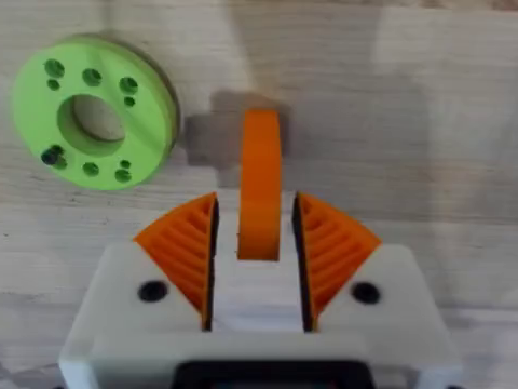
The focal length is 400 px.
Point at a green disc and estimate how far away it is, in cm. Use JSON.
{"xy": [85, 66], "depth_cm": 20.5}
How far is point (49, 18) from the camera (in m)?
0.212
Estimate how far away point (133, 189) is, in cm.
27.0
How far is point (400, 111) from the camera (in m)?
0.234
